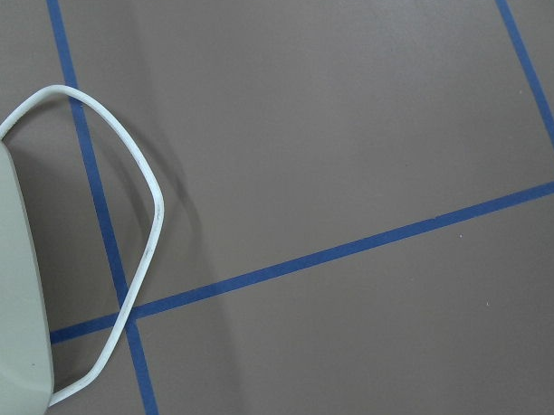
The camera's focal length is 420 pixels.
What's the depth to the spot at pixel (138, 219)? 35.5 cm.
Guess how far the spot at pixel (405, 125) is from the lens. 37.6 cm.
Please compute the straight-line distance between the spot at pixel (405, 125) and the spot at pixel (303, 239). 13.7 cm.
what depth is the spot at pixel (311, 266) at 35.5 cm.
distance camera the spot at pixel (181, 398) 33.5 cm.
